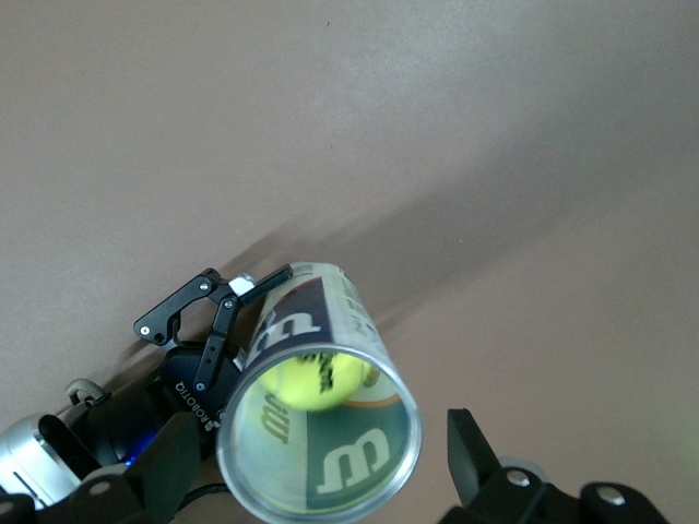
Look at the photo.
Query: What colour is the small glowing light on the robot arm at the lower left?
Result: Blue
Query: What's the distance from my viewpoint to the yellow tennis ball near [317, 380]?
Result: 0.219 m
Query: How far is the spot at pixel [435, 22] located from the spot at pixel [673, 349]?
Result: 0.379 m
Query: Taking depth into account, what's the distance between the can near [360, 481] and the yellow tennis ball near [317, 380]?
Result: 0.055 m
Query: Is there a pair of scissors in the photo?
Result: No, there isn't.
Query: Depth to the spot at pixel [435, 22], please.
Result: 0.330 m
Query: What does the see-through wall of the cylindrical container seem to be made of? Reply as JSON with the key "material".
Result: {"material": "clear plastic"}
